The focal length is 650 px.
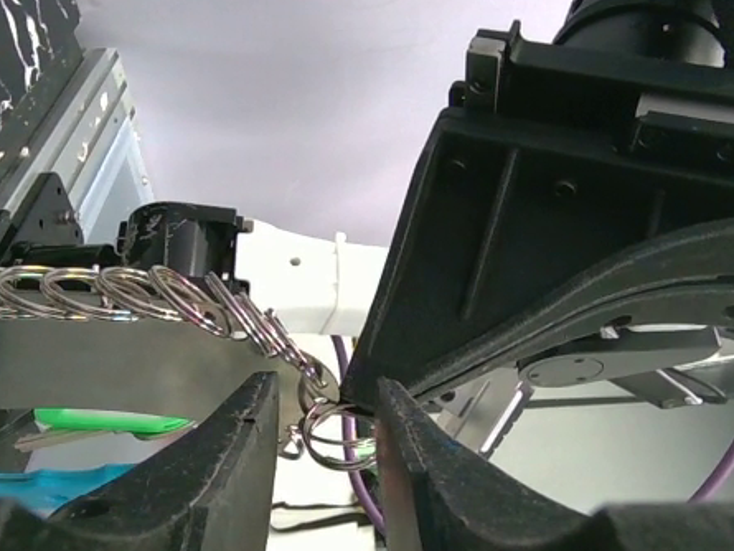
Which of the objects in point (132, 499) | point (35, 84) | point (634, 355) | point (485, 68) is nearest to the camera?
point (132, 499)

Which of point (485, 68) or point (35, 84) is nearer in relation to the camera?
point (485, 68)

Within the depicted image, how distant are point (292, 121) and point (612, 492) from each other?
2.681m

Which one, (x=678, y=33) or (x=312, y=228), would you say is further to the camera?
(x=312, y=228)

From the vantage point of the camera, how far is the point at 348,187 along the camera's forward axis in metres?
0.728

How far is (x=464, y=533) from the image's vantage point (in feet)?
0.201

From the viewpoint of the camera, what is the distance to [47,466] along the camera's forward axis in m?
0.440

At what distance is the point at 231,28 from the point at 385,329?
507mm

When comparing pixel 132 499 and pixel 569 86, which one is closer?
pixel 132 499

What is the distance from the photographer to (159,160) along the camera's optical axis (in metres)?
0.692

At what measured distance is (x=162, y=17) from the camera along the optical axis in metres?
0.582

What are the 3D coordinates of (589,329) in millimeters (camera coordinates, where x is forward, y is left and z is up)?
(186, -63, -15)

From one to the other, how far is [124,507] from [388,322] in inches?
4.17

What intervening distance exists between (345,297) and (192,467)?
0.312 metres

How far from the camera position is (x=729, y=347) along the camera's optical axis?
2.566 ft

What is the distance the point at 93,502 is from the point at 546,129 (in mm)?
150

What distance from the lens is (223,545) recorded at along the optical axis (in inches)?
2.97

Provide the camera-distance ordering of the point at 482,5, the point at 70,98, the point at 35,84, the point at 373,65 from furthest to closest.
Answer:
the point at 373,65
the point at 482,5
the point at 70,98
the point at 35,84

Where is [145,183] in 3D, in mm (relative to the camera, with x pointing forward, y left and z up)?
(698, 241, 99)

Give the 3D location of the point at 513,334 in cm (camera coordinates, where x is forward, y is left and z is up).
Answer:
(16.5, -3.7, -1.5)

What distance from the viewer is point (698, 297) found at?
0.182 m

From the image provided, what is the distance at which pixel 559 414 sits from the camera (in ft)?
9.963

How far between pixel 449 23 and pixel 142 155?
0.340 metres
